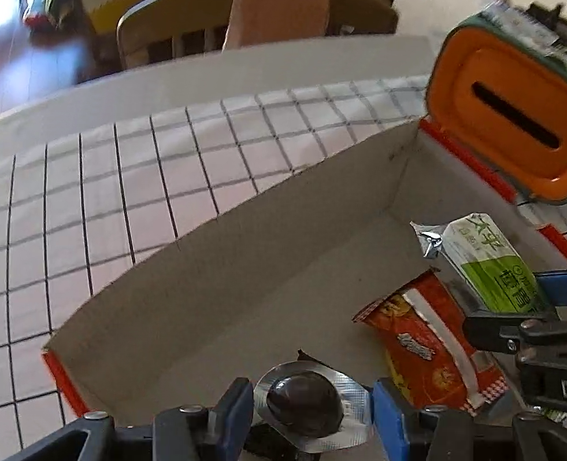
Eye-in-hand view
Is pixel (296, 140) out past 0.54m from the camera?
Answer:
no
the camera and pixel (86, 418) more than 0.04m apart?
Answer:
yes
Checking: how far is pixel (55, 205) from my camera right now?
Answer:
0.354m
So how far away from us is pixel (117, 18) in this picture?
Answer:
1.580m
From the camera, how far is pixel (293, 293)?
Answer:
0.313m
In this picture, how far from the camera is pixel (171, 447)?
Answer:
0.079m
So how far away from us is pixel (319, 15) in this picture?
Answer:
0.639m
